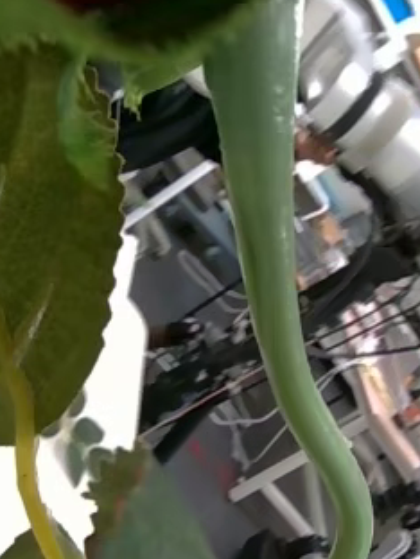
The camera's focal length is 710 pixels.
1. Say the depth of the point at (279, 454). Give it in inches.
134.1in.
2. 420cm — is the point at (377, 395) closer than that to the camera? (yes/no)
Yes.
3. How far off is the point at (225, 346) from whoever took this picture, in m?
1.091m.
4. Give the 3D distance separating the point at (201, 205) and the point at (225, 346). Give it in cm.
336.2cm.
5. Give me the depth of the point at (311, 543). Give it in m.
2.525m.
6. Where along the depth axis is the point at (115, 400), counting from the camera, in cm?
88.9cm.
